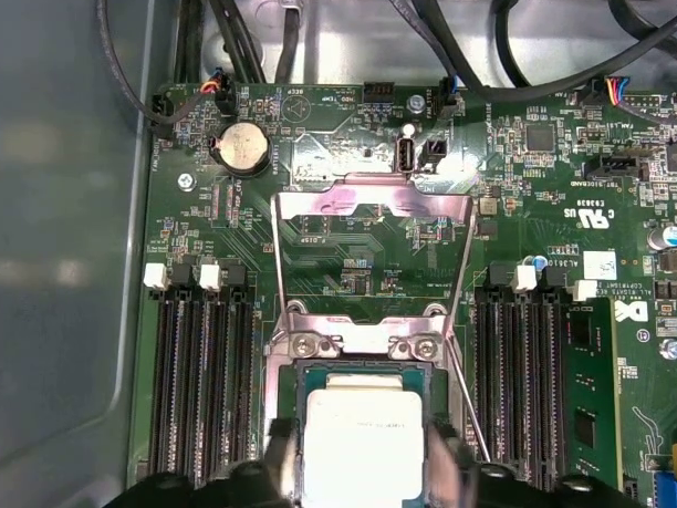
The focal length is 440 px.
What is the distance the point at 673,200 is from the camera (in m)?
0.179

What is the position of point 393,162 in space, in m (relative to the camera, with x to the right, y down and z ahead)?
(0.023, -0.038, 0.181)

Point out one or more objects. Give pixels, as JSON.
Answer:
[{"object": "cpu cover", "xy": [373, 201]}]

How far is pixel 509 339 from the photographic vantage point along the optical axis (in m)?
0.169

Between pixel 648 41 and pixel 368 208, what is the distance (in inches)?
5.01

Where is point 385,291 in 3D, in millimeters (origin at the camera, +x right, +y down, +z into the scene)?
(19, 15, 175)

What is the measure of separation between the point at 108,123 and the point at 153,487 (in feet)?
0.407

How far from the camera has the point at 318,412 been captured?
161mm

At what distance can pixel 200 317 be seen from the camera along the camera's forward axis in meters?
0.170

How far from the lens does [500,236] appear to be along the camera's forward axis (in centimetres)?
17.7

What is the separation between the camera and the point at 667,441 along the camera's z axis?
0.547ft

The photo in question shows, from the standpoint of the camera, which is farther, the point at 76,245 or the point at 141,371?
the point at 141,371

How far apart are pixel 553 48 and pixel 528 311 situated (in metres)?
0.125

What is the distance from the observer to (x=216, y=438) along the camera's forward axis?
167mm

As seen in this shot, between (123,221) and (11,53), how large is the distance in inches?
2.72

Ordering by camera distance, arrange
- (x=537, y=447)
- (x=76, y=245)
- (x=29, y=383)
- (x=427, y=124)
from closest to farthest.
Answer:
(x=29, y=383) < (x=76, y=245) < (x=537, y=447) < (x=427, y=124)

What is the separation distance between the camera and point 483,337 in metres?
0.170

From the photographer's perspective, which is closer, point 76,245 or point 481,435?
point 76,245
